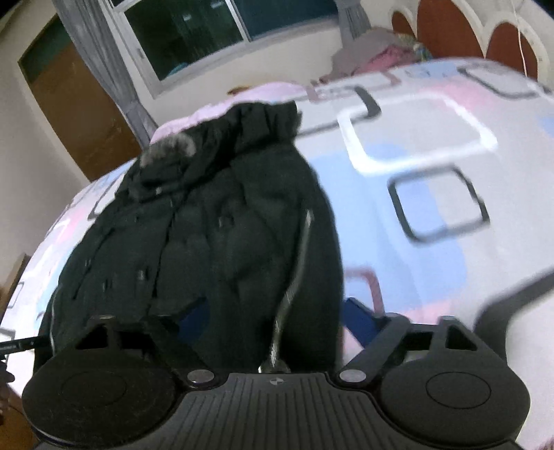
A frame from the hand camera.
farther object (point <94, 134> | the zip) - point <94, 134>
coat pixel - <215, 235>
